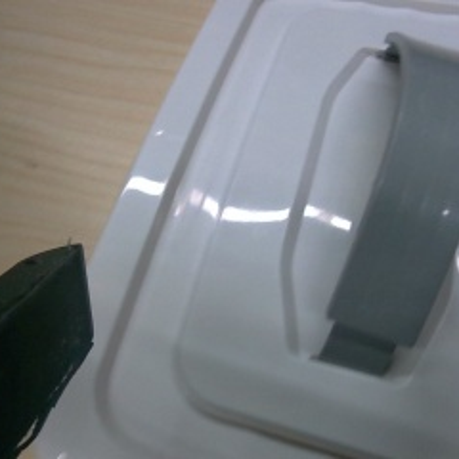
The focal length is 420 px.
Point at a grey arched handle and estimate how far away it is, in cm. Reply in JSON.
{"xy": [425, 186], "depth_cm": 9.9}
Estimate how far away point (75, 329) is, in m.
0.07
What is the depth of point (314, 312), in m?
0.13
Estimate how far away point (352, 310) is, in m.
0.11
